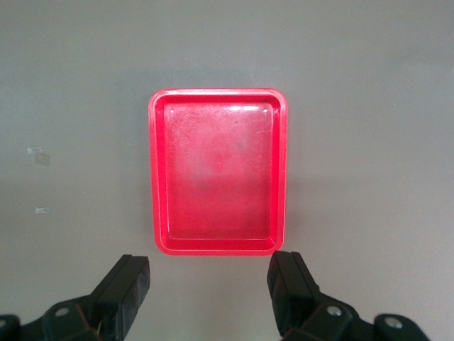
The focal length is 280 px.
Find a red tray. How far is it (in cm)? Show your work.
Location: (218, 140)
Endpoints: (218, 89), (218, 254)
Apparent size = 254 - 89 = 165 px
True size ~ 33.3 cm
Distance from the camera = focal length * true size / apparent size = 280 * 33.3 / 165 = 56.5 cm
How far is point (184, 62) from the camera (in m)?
0.54
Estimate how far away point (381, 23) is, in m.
0.52
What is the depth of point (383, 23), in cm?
51.9
